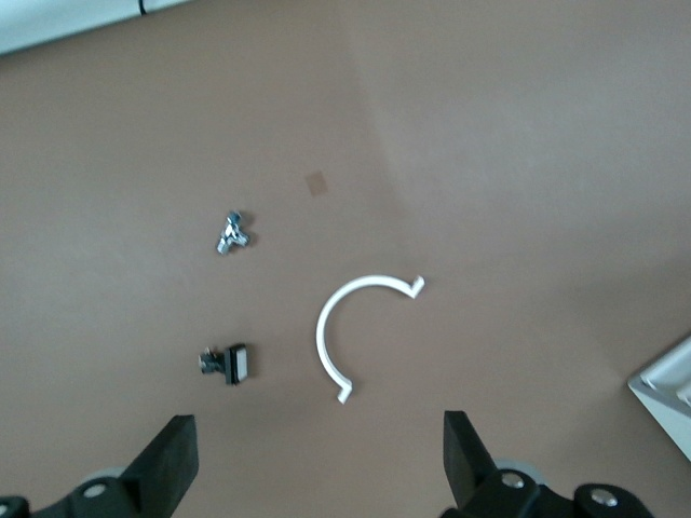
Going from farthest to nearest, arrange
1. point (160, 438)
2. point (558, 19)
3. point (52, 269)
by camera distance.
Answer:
point (52, 269) > point (558, 19) > point (160, 438)

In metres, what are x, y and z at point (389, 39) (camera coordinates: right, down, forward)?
(0.054, -0.298, 0.553)

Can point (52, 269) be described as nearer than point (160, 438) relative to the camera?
No

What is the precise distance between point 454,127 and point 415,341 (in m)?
0.292

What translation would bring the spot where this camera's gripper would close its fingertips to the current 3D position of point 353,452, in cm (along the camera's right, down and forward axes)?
(1.7, 20.3, 41.9)

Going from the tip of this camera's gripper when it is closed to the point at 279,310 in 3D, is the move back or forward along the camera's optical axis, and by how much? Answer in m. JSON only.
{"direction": "forward", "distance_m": 0.413}

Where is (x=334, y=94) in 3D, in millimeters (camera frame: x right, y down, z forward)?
(-20, -227, 559)

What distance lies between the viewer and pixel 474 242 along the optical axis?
562 mm

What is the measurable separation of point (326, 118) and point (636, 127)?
0.410 m

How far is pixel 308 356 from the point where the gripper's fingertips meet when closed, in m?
0.423

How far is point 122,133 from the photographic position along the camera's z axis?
57.2 centimetres

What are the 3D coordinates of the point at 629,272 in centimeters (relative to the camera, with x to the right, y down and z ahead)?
(37.7, 1.2, 55.6)

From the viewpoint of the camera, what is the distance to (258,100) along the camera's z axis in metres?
0.563

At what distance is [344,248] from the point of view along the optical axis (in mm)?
570

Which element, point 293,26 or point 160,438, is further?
point 293,26

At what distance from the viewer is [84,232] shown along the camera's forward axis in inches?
22.90

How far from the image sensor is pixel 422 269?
1.860ft

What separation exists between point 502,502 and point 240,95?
577 mm

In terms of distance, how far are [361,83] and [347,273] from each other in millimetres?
255

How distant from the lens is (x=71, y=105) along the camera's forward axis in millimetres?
573

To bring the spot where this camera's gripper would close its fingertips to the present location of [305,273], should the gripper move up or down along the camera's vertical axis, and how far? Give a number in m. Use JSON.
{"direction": "up", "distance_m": 0.049}

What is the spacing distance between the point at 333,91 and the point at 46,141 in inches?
15.91

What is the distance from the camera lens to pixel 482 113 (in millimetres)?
553

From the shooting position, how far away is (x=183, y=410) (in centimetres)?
59.0

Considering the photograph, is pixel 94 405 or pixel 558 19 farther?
pixel 94 405

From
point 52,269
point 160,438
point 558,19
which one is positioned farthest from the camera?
point 52,269

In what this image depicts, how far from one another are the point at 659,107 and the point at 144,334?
760mm
